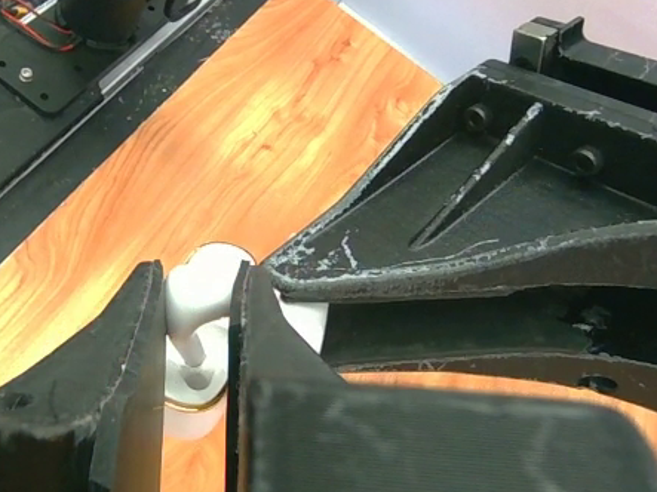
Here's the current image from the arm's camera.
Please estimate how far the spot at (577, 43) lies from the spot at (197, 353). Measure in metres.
Around 0.127 m.
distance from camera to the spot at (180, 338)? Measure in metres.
Around 0.158 m.
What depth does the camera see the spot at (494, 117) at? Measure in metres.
Around 0.176 m.
